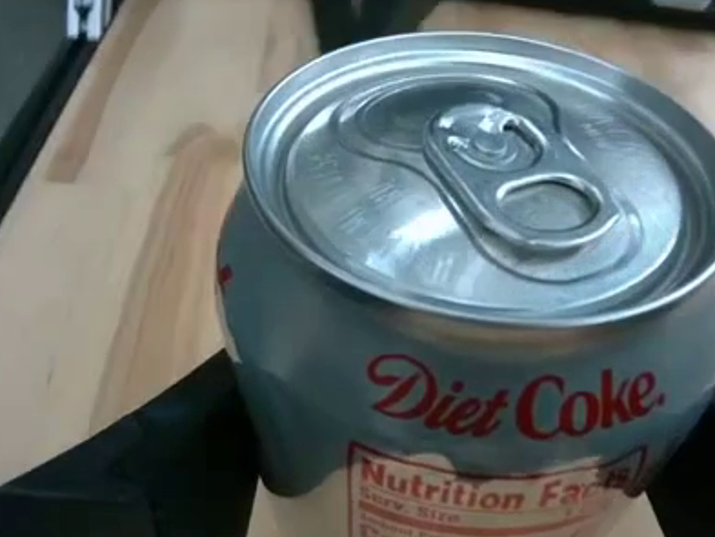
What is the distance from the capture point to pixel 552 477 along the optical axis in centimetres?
5.9

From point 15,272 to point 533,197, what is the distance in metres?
0.258

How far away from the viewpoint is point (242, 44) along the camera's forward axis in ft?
1.288

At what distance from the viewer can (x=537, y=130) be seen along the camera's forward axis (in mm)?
68

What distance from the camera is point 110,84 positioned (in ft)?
1.153

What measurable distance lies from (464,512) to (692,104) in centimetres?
43.0

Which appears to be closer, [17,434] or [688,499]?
[688,499]

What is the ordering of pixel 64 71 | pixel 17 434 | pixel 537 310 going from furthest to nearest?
pixel 64 71, pixel 17 434, pixel 537 310

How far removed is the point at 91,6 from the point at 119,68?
50mm

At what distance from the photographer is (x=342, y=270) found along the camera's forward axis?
53 mm

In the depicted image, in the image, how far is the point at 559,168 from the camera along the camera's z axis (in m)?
0.063

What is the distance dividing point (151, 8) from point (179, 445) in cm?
41.2

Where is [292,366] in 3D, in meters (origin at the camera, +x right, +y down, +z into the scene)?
(-0.006, 0.010, 0.060)

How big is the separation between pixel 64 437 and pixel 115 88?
0.214 m

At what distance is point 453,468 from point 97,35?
1.308 ft

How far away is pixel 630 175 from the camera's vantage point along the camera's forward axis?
0.063 m

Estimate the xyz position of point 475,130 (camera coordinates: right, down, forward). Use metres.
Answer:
(0.014, -0.016, 0.068)

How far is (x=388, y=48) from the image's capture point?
0.079 metres

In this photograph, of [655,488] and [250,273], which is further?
[655,488]

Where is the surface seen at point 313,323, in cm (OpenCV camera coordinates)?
(-0.4, 0.5, 5.7)

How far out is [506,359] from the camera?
2.10 inches

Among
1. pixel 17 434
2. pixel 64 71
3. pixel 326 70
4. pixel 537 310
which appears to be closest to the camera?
pixel 537 310

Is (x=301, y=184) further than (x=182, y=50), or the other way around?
(x=182, y=50)
